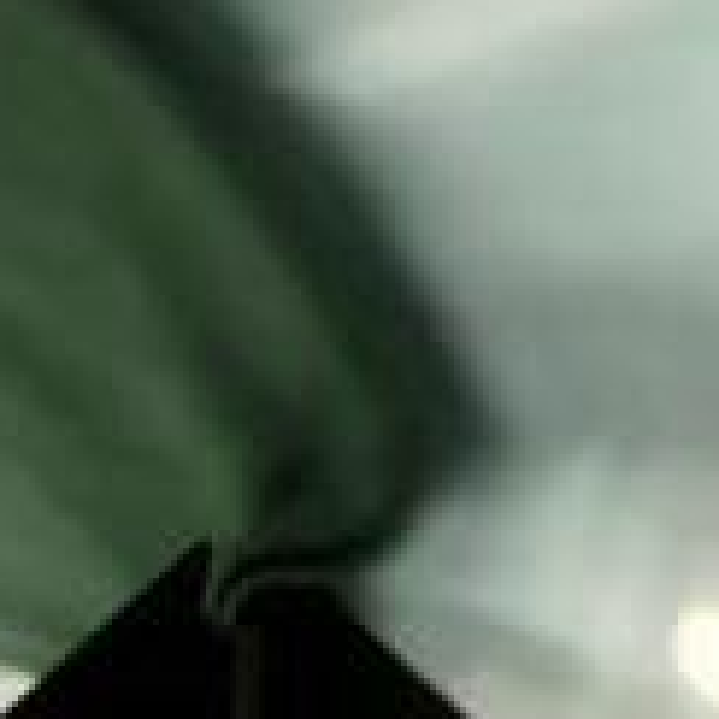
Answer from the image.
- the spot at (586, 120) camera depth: 12.5 centimeters
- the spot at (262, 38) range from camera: 13.3 centimeters
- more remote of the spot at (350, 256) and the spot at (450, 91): the spot at (350, 256)
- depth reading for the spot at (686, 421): 14.8 centimeters
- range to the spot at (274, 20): 13.0 centimeters
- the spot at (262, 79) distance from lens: 13.6 centimeters
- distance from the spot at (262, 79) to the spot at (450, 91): 2.0 centimeters
